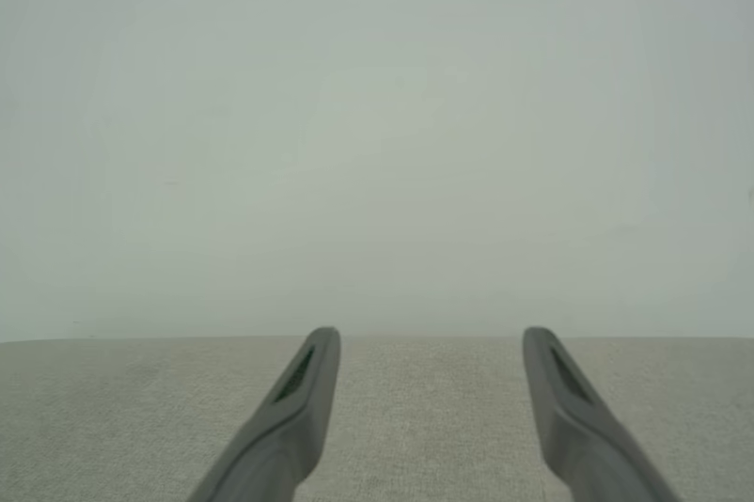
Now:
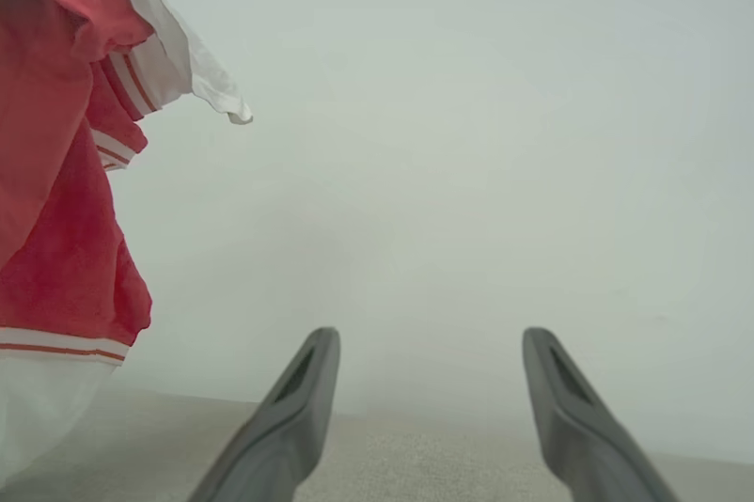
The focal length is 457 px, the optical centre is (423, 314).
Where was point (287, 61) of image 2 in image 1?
[276, 28]
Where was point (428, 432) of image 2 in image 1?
[439, 337]
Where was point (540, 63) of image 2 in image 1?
[505, 4]
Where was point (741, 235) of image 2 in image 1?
[698, 142]
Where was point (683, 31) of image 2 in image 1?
out of view
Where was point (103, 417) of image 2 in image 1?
[168, 354]
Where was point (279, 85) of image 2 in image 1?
[272, 50]
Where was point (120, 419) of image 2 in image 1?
[182, 354]
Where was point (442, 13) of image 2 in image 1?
out of view
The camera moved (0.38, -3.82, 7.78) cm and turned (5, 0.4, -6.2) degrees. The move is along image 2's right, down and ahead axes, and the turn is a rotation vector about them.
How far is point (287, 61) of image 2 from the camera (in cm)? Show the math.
Match in image 1: (276, 28)
Lens distortion: small
Without the rotation = (276, 28) rotated by (-5, -0.4, 6.2) degrees = (308, 67)
Shift in x = 308 - 287 = 21 px
Pixels from centre = 308 - 423 = -115 px
Depth = (focal length · move right - pixels from centre · move ahead) / shift = (457 · 0.38 - (-115) · 7.78) / 21 = (173.66 - (-894.7)) / 21 = 1068.36 / 21 = 50.9 cm
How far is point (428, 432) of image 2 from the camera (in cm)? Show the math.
Match in image 1: (439, 337)
Lens distortion: small
Without the rotation = (439, 337) rotated by (-5, -0.4, 6.2) degrees = (431, 379)
Shift in y = 379 - 432 = -53 px
Pixels from centre = 379 - 314 = 65 px
Depth = (focal length · move down - pixels from centre · move ahead) / shift = (457 · (-3.82) - 65 · 7.78) / (-53) = (-1745.74 - 505.7) / (-53) = -2251.44 / (-53) = 42.5 cm
